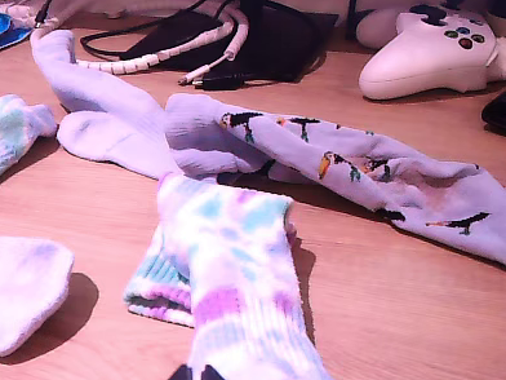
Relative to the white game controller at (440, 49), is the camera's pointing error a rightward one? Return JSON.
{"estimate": "no"}
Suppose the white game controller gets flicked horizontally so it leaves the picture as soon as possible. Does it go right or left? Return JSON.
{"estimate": "right"}
